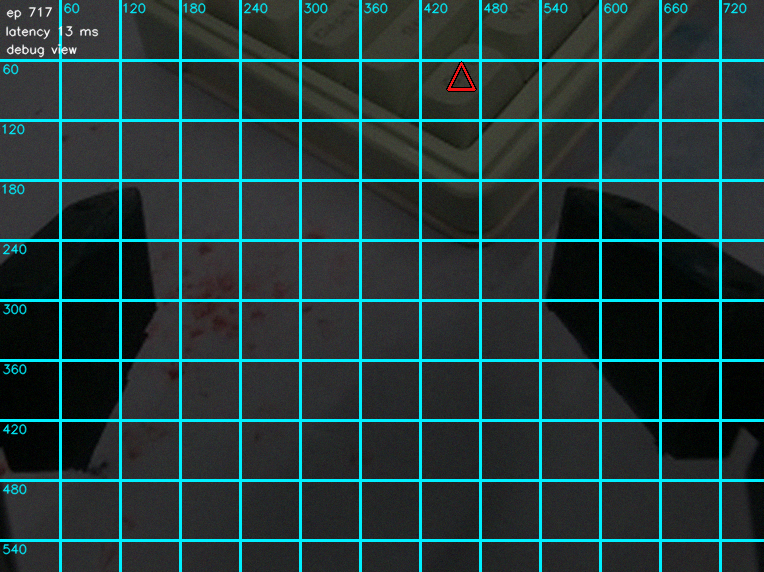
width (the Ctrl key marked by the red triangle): 1.6 cm
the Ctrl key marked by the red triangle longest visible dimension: 2.3 cm
